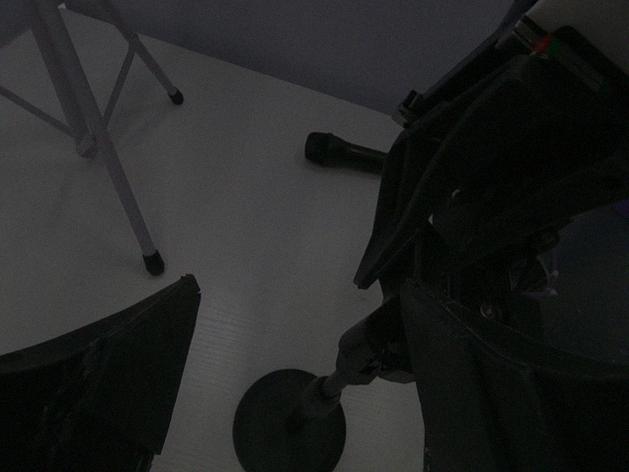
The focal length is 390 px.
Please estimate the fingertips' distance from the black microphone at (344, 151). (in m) approximately 0.450 meters
